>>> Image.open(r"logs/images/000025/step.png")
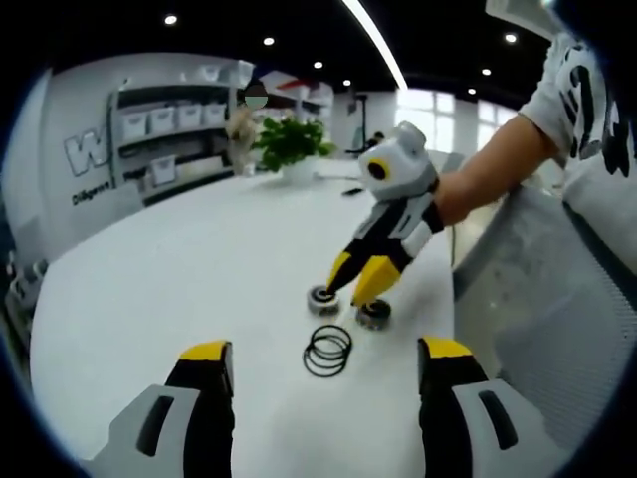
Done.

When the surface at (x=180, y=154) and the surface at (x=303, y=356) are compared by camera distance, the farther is the surface at (x=180, y=154).
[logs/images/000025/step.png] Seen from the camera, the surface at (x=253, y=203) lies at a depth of 672 millimetres.
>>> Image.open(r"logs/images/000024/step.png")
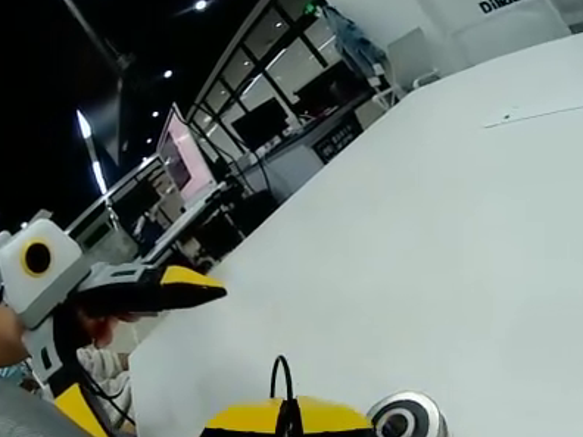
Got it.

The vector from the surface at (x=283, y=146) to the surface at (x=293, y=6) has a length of 2211 millimetres.
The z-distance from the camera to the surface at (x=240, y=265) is 535 millimetres.
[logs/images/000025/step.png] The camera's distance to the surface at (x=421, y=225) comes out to 183 millimetres.
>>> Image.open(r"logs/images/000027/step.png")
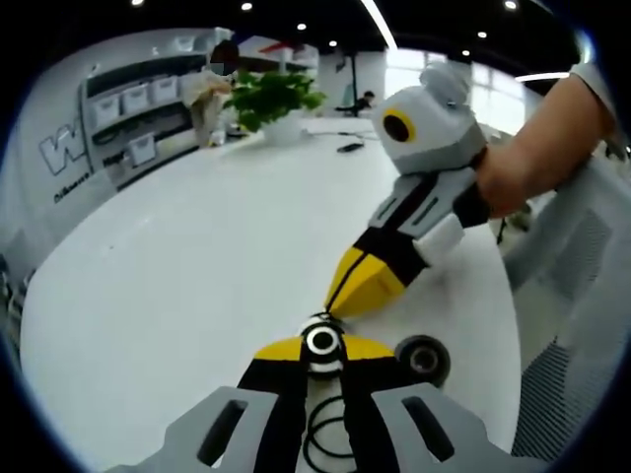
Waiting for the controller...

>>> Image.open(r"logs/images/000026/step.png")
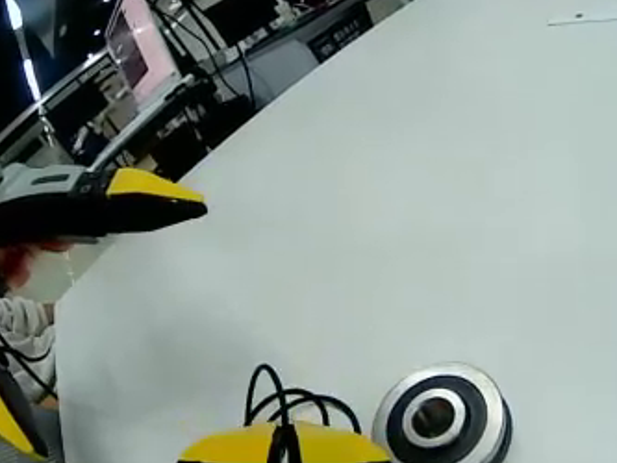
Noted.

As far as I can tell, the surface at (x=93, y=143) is 3260 millimetres from the camera.
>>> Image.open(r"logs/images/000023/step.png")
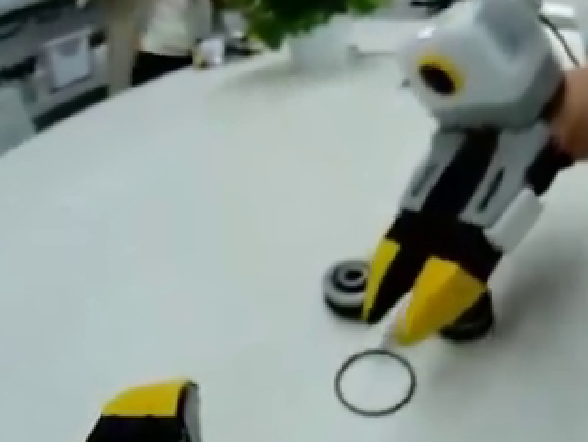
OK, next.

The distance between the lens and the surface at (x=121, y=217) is 425 millimetres.
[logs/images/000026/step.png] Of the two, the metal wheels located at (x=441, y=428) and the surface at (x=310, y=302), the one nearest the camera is the metal wheels located at (x=441, y=428).
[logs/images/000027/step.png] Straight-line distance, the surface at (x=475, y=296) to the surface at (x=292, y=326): 171 millimetres.
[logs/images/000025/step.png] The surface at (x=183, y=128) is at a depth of 1613 millimetres.
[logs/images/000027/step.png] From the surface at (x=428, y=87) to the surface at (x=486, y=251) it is 206 millimetres.
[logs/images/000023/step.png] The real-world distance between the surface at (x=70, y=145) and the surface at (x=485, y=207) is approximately 802 millimetres.
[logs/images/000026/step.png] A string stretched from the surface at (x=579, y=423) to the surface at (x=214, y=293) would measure 236 millimetres.
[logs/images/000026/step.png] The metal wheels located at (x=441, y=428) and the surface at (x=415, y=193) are 158 millimetres apart.
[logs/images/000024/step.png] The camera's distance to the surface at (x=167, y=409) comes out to 268 millimetres.
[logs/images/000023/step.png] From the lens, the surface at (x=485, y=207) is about 179 millimetres away.
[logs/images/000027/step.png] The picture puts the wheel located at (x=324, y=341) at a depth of 125 millimetres.
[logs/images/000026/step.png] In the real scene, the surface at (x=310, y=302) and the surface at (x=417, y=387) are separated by 99 millimetres, point to point.
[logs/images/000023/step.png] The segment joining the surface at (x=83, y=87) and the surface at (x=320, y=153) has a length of 2136 millimetres.
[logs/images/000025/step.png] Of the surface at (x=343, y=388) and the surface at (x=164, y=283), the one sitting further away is the surface at (x=164, y=283).
